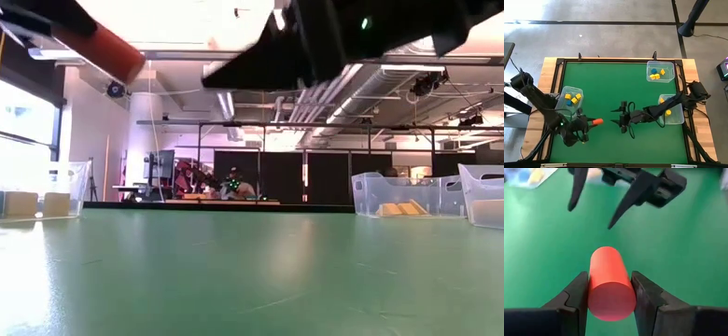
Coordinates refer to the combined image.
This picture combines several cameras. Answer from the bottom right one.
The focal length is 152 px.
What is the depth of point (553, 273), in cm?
29.5
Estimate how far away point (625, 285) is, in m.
0.085
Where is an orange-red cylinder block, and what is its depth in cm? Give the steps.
Pixel: (608, 277)
Edge pixels: (590, 283), (631, 283)
Size in pixels = 631 − 590 = 41 px
Physical size ≈ 2.5 cm
Depth = focal length × physical size ÷ size in pixels = 152 × 2.5 ÷ 41 = 9.3 cm
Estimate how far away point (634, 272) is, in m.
0.104
